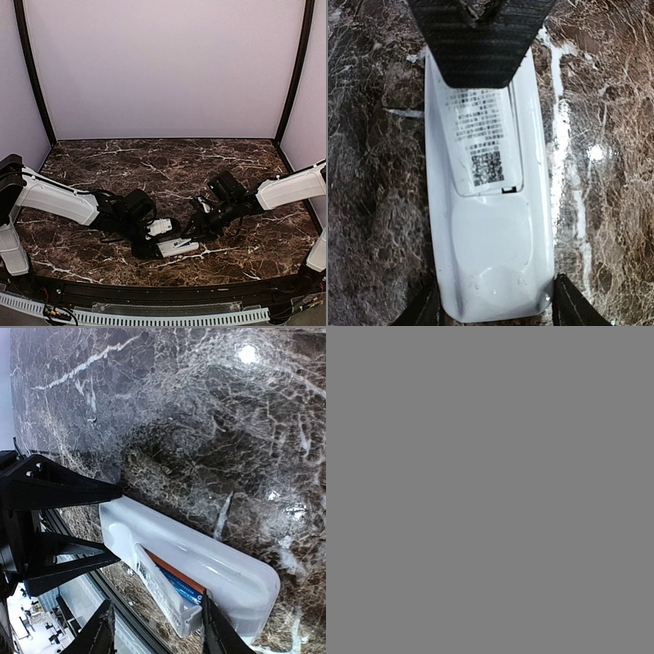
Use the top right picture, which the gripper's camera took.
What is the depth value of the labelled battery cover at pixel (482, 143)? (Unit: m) 0.080 metres
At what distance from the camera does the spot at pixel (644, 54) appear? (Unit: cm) 12.5 centimetres
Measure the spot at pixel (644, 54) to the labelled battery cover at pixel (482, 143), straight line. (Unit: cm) 13.5 centimetres
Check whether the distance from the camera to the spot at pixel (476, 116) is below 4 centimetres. no
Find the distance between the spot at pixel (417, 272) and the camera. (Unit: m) 0.096 metres
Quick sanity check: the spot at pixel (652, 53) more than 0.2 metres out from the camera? no
